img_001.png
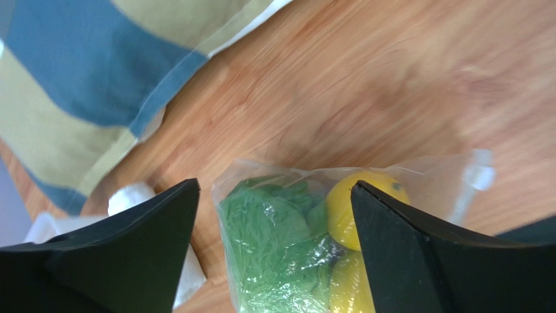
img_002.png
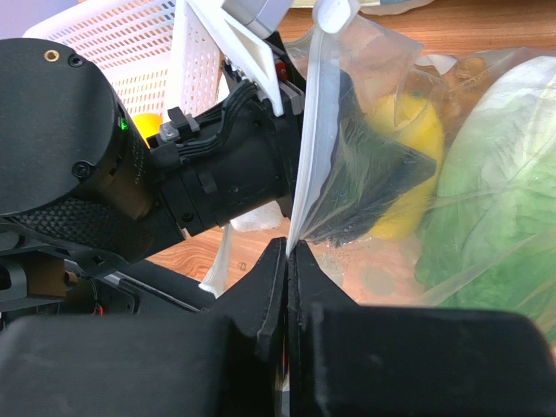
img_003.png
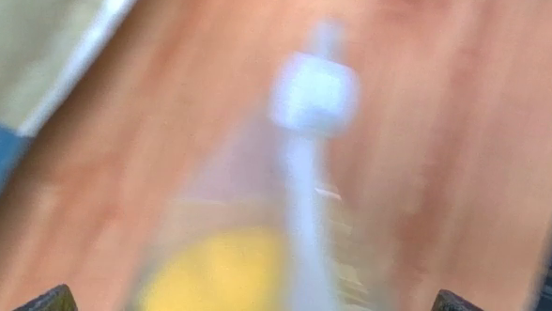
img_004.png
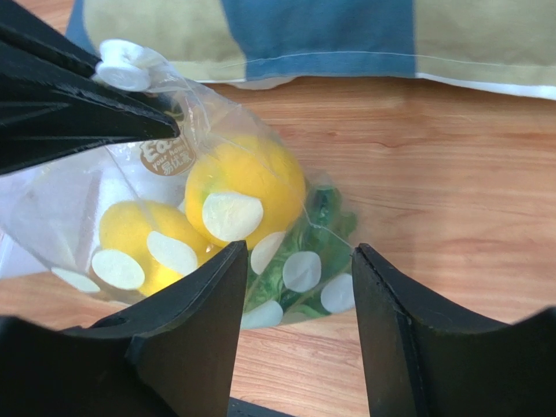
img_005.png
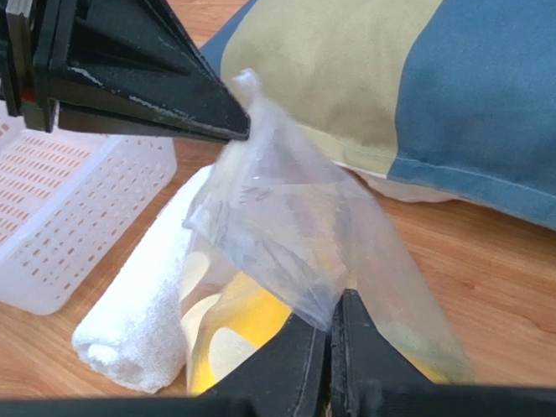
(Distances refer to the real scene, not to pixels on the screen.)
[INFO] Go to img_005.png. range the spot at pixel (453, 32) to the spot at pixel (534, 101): 80 millimetres
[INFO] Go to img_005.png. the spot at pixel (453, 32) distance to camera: 355 millimetres
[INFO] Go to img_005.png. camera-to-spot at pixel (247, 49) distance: 484 millimetres
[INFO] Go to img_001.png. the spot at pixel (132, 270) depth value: 84 millimetres
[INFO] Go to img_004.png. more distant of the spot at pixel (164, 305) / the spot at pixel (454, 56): The spot at pixel (454, 56)
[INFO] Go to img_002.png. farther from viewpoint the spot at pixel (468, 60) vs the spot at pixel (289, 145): The spot at pixel (468, 60)
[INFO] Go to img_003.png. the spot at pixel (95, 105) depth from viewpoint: 405 millimetres
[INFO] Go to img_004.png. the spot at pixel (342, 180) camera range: 355 millimetres
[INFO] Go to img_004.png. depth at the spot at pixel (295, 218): 204 millimetres
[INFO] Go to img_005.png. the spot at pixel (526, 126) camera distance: 313 millimetres
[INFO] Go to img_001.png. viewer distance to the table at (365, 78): 268 millimetres
